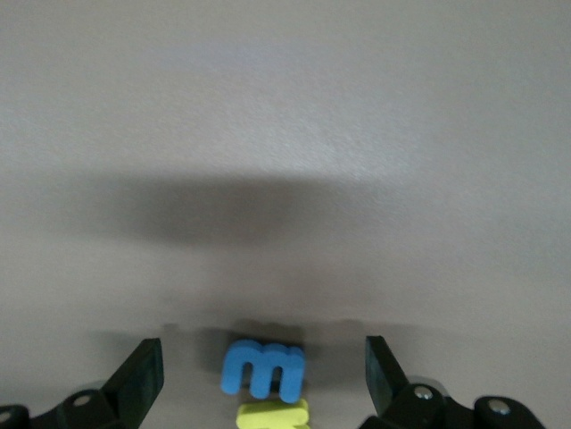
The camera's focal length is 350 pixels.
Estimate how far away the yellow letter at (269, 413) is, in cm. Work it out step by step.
Real size ≈ 3.3 cm
Edges: (237, 413), (309, 413)
Apparent size = 309 - 237 = 72 px
Depth = focal length * real size / apparent size = 350 * 3.3 / 72 = 16.0 cm
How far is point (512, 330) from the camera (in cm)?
16.2
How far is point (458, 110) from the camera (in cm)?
15.3
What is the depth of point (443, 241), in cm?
15.8
